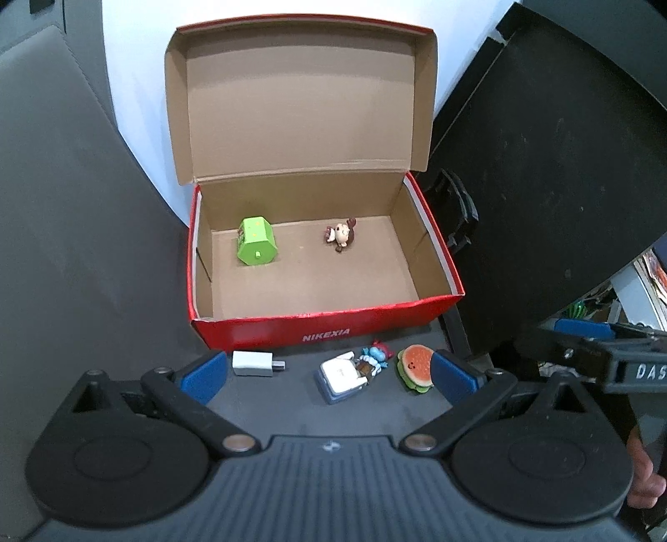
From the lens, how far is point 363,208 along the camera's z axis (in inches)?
19.97

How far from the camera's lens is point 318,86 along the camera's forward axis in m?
0.36

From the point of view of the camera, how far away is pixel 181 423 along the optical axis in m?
0.07

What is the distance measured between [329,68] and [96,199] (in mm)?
318

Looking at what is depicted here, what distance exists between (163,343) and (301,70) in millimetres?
376

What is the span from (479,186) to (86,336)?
0.51 meters

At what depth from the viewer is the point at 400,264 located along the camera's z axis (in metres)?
0.49

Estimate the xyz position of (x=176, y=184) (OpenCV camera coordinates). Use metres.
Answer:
(-0.266, -0.169, 0.496)

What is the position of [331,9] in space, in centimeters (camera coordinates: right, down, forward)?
(0.5, -34.9, 29.3)

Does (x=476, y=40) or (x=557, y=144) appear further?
(x=476, y=40)

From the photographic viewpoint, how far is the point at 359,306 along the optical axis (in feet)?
1.47

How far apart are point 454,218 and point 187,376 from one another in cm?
41.2

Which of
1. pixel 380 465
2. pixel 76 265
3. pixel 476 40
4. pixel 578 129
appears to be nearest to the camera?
pixel 380 465

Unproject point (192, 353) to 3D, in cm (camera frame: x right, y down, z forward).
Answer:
(-17.7, 9.5, 38.0)

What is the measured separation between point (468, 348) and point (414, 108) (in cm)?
35.7

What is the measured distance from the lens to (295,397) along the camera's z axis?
36.9cm

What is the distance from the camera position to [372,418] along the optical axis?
36.3 centimetres

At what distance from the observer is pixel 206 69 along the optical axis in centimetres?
31.6

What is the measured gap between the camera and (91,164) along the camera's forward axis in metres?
0.23

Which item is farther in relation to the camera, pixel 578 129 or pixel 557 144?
pixel 557 144

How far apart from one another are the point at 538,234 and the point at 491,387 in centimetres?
33.5

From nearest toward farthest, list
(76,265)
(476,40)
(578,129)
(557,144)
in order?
1. (76,265)
2. (578,129)
3. (557,144)
4. (476,40)

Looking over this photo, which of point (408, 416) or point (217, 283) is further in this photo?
point (217, 283)
